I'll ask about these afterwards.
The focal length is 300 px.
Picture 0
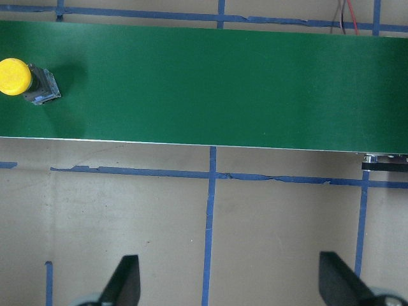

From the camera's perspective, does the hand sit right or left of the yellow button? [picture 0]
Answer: right
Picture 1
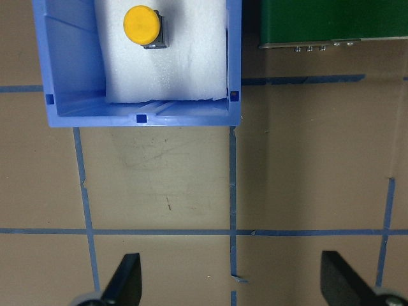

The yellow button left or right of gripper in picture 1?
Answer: left
